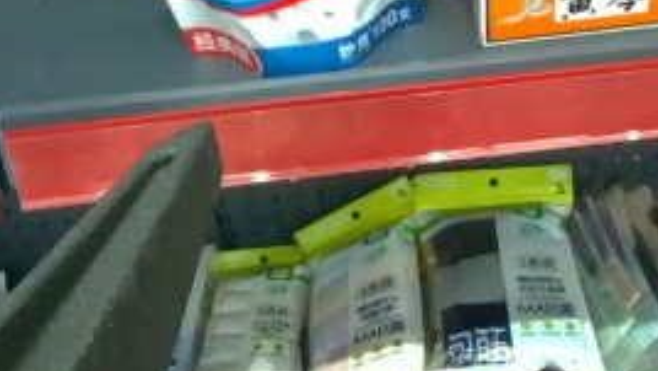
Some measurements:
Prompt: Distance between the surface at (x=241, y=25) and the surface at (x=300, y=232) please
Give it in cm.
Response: 44.6 centimetres.

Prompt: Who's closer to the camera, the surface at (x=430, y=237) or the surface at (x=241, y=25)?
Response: The surface at (x=241, y=25).

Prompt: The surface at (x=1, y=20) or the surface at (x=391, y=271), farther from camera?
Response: The surface at (x=391, y=271).

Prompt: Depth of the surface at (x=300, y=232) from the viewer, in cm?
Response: 81.3 centimetres.

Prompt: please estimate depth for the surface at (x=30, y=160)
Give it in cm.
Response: 40.4 centimetres.

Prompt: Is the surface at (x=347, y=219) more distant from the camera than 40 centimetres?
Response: Yes.

